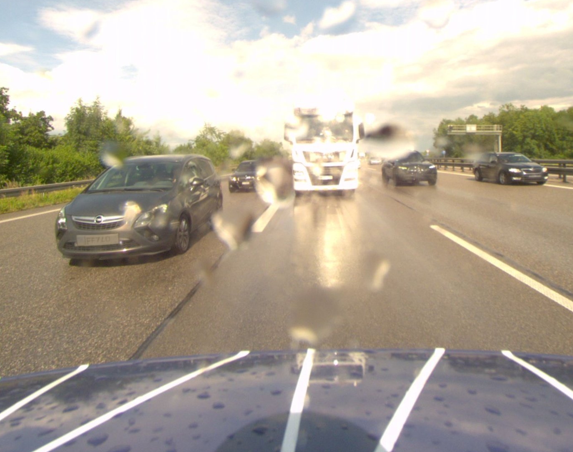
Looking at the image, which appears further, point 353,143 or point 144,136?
point 144,136

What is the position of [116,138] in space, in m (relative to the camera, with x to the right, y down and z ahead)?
(-11.58, -6.13, 26.30)

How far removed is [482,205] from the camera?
434 inches

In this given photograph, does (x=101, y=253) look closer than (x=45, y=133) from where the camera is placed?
Yes

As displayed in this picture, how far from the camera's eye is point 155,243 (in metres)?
5.71

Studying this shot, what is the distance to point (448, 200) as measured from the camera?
40.5ft

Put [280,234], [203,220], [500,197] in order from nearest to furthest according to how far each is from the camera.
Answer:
[203,220] < [280,234] < [500,197]

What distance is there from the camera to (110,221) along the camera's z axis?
565cm

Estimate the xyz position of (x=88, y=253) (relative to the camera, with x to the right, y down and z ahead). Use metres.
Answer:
(-2.67, 0.33, 5.53)

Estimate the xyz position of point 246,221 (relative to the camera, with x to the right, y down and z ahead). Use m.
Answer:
(-1.00, -0.18, 10.10)

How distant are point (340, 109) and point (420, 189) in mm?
5324

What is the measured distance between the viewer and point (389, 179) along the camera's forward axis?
18370 mm

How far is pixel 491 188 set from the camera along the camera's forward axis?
15505 millimetres

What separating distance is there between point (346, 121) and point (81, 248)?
34.4 ft

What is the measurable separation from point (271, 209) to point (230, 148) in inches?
2335

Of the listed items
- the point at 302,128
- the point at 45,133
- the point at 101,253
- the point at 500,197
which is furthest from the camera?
the point at 45,133

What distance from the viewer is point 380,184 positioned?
1930 cm

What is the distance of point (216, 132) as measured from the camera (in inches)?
2711

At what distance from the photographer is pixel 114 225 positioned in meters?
5.54

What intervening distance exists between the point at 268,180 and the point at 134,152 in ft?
53.0

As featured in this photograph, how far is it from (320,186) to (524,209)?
6768 mm

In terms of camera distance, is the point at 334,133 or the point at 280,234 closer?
the point at 280,234

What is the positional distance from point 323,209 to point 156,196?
6022mm
